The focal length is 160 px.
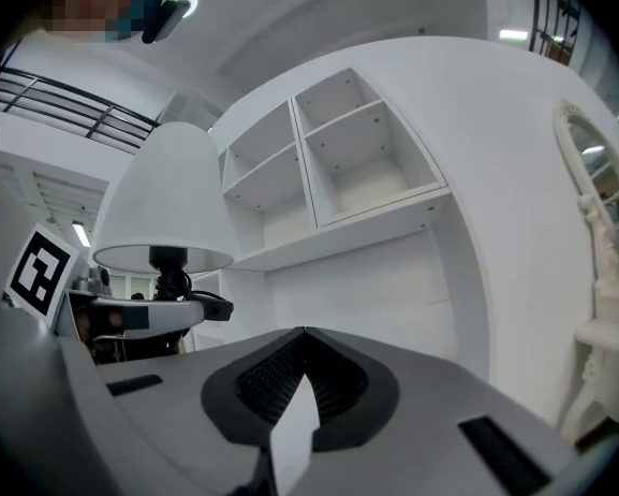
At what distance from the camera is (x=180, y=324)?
0.111 meters

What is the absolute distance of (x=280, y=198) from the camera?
41.3 cm

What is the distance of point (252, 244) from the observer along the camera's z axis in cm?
40.6

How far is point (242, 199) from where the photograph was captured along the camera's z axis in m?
0.392

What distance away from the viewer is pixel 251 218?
16.64 inches

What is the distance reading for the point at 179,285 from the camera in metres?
0.145

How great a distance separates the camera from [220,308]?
0.167 metres

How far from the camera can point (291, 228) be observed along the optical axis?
0.401 m

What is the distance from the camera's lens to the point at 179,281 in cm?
14.8

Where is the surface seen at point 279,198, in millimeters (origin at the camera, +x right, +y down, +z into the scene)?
(-78, -132, 413)
